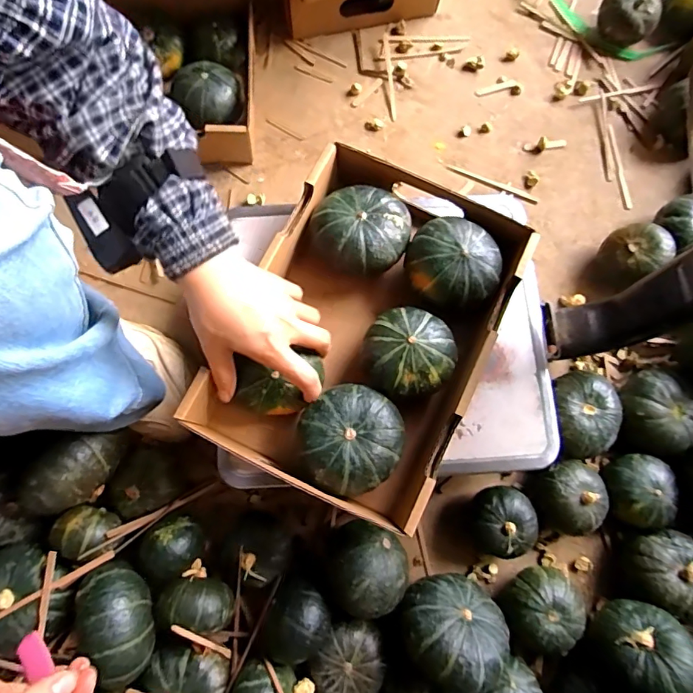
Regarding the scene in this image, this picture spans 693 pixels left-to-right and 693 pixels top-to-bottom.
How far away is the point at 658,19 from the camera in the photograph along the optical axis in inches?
25.01

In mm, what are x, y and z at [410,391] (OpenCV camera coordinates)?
(58, 41, 432)

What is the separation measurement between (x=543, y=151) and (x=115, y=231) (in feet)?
1.82

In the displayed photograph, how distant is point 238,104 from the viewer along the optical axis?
0.61 metres

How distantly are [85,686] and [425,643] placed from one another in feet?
0.89

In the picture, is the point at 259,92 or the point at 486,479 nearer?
the point at 486,479

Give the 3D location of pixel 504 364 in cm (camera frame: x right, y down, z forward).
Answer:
(16.1, 1.8, 48.6)

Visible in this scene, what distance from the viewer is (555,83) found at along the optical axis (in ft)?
2.18

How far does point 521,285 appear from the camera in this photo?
1.632ft

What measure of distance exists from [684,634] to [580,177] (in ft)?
1.72

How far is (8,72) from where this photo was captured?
270 millimetres

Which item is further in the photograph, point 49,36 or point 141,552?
point 141,552

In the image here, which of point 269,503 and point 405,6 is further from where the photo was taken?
point 405,6

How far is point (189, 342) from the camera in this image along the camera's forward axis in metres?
0.59

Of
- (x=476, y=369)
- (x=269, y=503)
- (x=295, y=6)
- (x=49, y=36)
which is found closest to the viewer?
(x=49, y=36)

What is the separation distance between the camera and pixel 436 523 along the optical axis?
0.52 meters

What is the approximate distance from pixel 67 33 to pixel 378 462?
353 millimetres

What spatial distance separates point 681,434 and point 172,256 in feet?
1.73

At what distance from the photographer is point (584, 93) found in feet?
2.16

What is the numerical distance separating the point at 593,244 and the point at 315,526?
0.49m

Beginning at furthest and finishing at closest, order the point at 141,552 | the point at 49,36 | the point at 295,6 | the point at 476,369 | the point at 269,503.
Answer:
the point at 295,6 > the point at 269,503 > the point at 141,552 > the point at 476,369 > the point at 49,36

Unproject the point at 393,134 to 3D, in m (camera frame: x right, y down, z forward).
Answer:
(0.064, -0.291, 0.651)

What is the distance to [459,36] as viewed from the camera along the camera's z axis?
681mm
